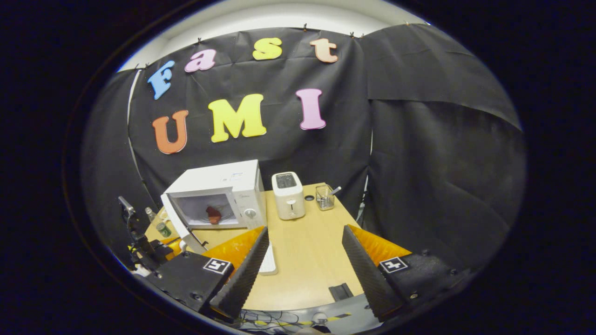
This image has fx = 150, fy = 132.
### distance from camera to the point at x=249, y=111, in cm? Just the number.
83.8

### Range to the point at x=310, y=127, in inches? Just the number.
36.6

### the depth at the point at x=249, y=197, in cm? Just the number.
49.8

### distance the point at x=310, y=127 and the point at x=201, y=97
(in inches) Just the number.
31.1

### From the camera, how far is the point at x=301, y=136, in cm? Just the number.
94.4

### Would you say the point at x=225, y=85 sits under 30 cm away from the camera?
no

